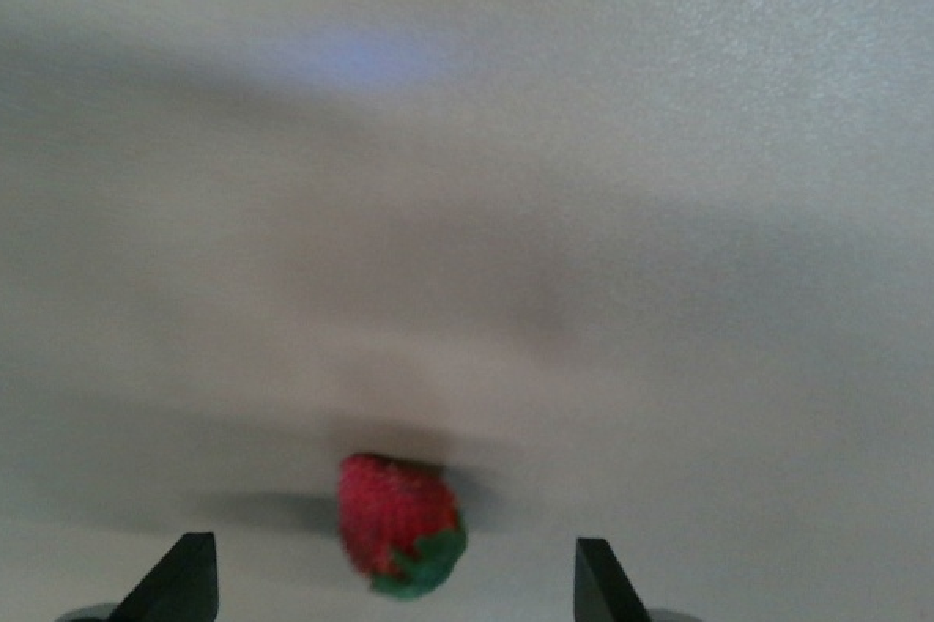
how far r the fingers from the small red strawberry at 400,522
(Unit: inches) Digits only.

0.5

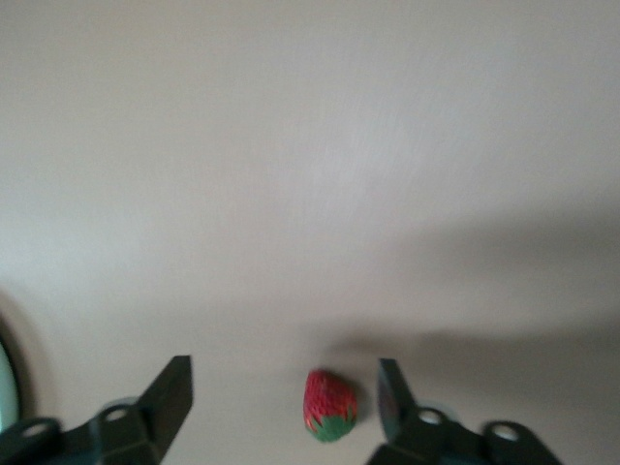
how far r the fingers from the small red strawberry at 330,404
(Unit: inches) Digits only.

2.3

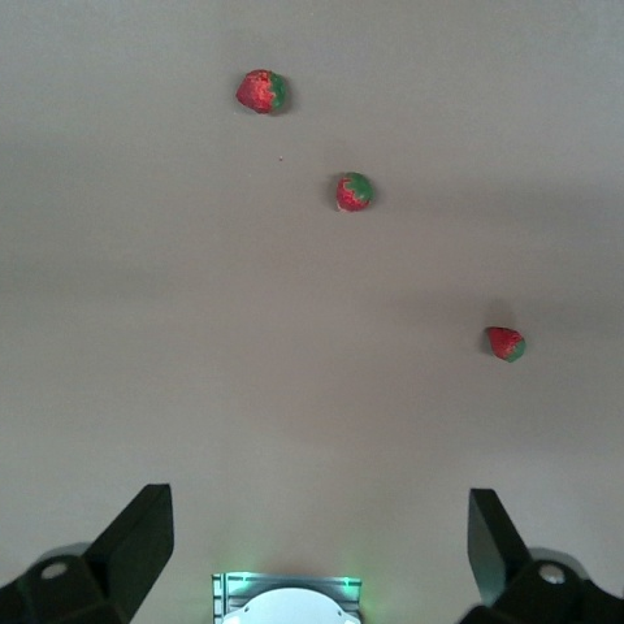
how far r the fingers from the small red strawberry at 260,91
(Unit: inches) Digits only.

12.8

